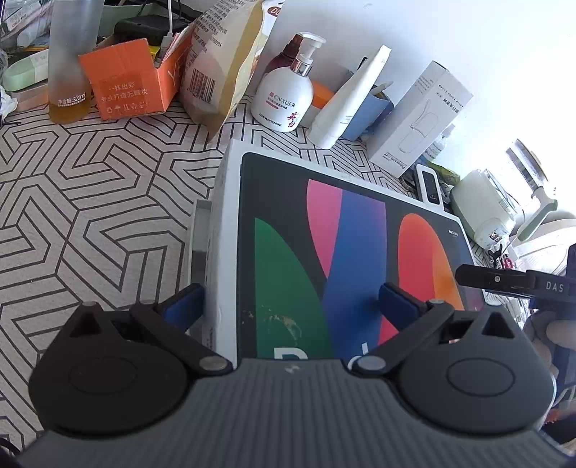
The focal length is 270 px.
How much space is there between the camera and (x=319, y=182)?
173 mm

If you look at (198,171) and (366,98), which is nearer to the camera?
(198,171)

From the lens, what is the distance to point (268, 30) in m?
0.222

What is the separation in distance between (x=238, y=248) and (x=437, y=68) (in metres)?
0.421

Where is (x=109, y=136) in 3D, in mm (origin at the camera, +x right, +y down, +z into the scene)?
(-192, -92, 227)

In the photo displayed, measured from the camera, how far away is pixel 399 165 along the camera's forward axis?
453 millimetres

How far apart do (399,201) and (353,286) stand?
8.9 cm

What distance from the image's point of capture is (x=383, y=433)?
0.124 feet

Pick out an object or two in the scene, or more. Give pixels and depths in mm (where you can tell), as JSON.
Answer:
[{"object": "tablet box", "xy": [323, 252], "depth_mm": 151}, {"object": "frosted bottle", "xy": [71, 61]}, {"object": "orange carton", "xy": [126, 83], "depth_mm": 202}, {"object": "snack bag", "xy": [223, 64], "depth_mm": 227}]

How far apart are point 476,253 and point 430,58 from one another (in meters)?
0.415

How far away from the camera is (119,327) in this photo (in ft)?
0.246

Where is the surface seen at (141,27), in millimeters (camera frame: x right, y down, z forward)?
(-155, -203, 189)

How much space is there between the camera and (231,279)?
0.392 ft

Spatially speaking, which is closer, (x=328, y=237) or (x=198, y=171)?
(x=328, y=237)

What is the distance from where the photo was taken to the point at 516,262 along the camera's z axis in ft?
1.940

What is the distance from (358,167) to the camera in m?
0.425

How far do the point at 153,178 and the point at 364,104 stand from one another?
33.9cm

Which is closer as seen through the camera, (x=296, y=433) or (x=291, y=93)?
(x=296, y=433)
